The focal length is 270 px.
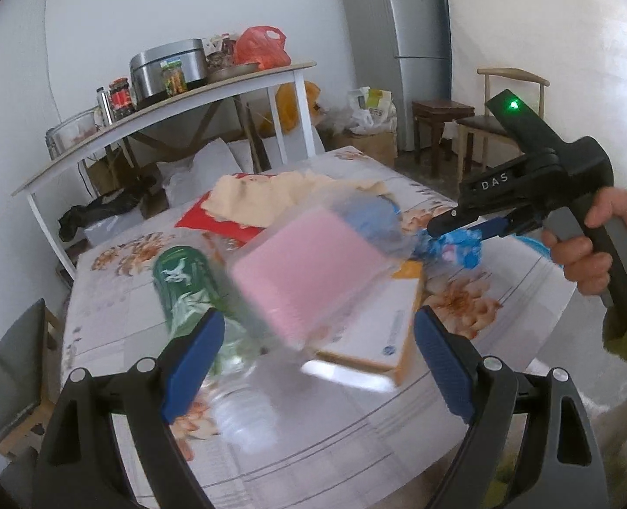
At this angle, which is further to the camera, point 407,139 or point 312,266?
point 407,139

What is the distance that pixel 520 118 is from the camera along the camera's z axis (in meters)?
0.149

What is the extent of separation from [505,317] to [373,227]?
0.525ft

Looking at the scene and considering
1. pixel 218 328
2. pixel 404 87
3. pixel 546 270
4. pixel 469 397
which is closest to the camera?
pixel 469 397

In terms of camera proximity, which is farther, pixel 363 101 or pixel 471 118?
pixel 363 101

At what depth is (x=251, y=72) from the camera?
0.688 m

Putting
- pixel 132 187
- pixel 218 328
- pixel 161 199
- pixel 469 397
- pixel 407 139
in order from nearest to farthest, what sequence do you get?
pixel 469 397, pixel 218 328, pixel 132 187, pixel 161 199, pixel 407 139

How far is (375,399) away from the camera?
182 millimetres

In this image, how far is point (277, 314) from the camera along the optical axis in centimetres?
19.3

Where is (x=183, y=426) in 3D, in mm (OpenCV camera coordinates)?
(-113, 151, 178)

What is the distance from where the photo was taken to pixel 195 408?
19.3cm

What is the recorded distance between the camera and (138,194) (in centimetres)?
93.4

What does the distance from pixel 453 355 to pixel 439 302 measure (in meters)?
0.183

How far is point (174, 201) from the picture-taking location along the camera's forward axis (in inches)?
42.60

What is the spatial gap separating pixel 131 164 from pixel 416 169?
202.8 centimetres

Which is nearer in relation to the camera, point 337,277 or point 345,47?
point 337,277

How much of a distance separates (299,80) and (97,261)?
2.568 feet

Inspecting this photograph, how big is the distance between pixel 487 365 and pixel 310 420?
0.153 m

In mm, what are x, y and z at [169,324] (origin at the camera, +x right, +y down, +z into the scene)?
(-127, 63, 208)

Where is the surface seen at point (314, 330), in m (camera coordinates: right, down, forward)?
(0.001, 0.057, 0.199)

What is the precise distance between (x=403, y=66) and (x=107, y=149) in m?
1.986

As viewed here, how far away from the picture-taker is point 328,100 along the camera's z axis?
201.3cm

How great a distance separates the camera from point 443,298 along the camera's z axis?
0.803 ft
